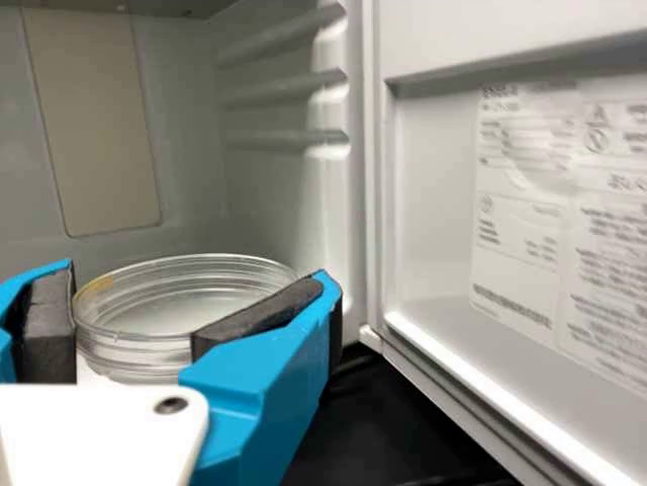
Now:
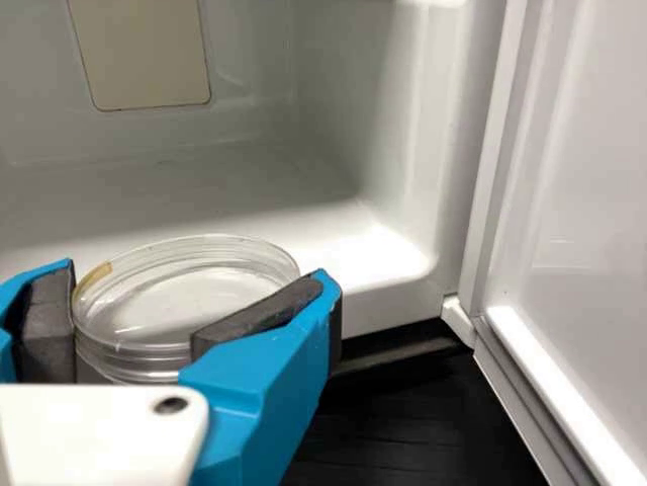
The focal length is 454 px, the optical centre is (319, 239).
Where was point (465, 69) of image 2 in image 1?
[349, 187]
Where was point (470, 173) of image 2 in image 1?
[362, 244]
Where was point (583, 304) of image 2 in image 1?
[427, 295]
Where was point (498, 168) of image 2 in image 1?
[376, 237]
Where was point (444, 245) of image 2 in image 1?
[354, 290]
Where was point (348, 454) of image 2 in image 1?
[316, 439]
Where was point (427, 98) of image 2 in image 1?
[330, 204]
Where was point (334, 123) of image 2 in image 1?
[262, 226]
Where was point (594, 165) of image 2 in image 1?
[417, 227]
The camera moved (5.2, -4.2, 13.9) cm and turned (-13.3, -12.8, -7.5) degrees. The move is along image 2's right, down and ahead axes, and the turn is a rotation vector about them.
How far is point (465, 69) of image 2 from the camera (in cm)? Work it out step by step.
Match in image 1: (349, 187)
Lens distortion: small
With the camera's turn undone = (349, 187) rotated by (13.3, 12.8, 7.5) degrees = (474, 82)
Parallax in y = 82 − 69 = 13 px
Pixels from centre = 82 − 239 = -157 px
Depth = (focal length × move down − pixels from centre × move ahead) ÷ parallax = (454 × (-4.2) − (-157) × 13.9) ÷ 13 = (-1906.8 − (-2182.3)) ÷ 13 = 275.5 ÷ 13 = 21.2 cm
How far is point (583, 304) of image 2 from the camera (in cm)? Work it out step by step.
Match in image 1: (427, 295)
Lens distortion: small
With the camera's turn undone = (427, 295) rotated by (13.3, 12.8, 7.5) degrees = (539, 211)
Parallax in y = 211 − 304 = -93 px
Pixels from centre = 211 − 239 = -28 px
Depth = (focal length × move down − pixels from centre × move ahead) ÷ parallax = (454 × (-4.2) − (-28) × 13.9) ÷ (-93) = (-1906.8 − (-389.2)) ÷ (-93) = -1517.6 ÷ (-93) = 16.3 cm
